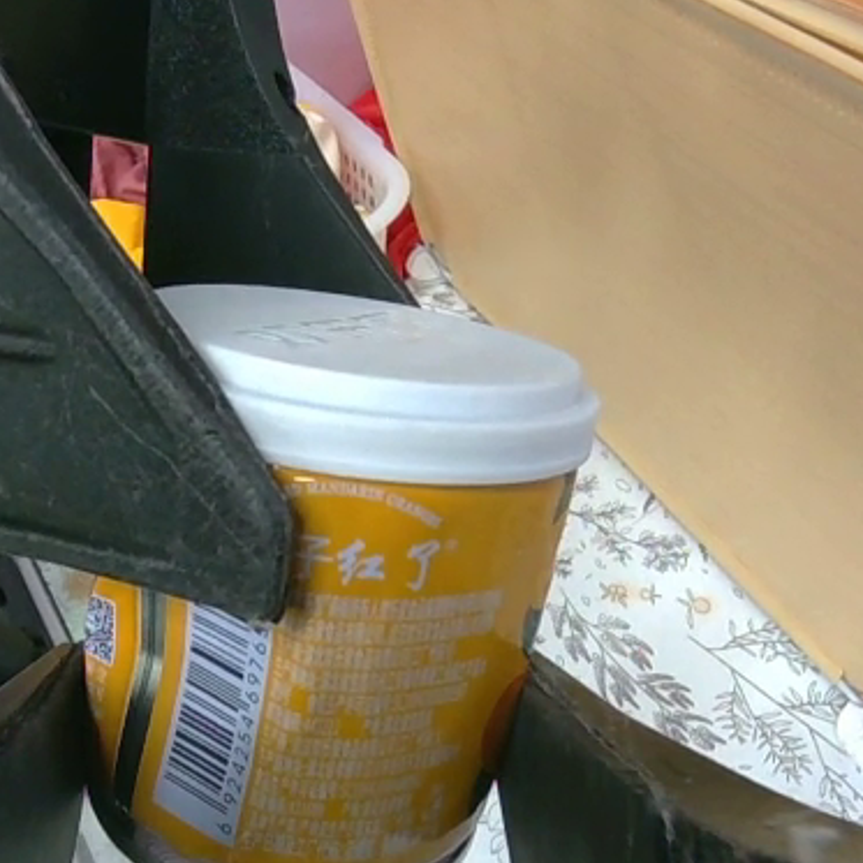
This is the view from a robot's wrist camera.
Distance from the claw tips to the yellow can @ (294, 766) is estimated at 1.6 in.
